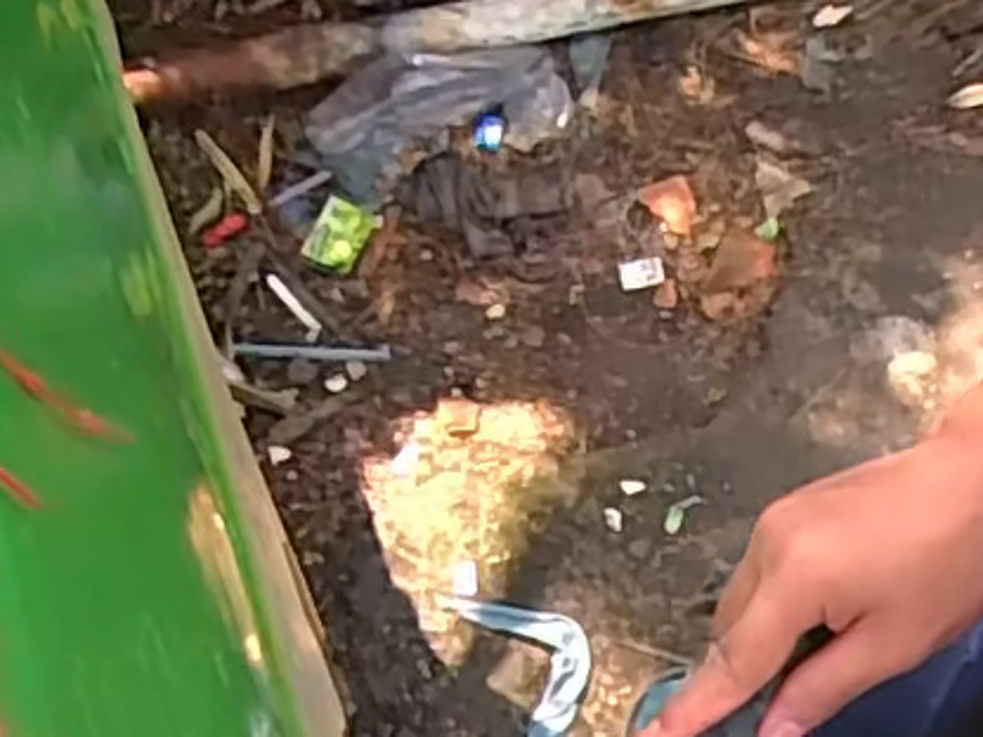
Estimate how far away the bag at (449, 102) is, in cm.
152.5
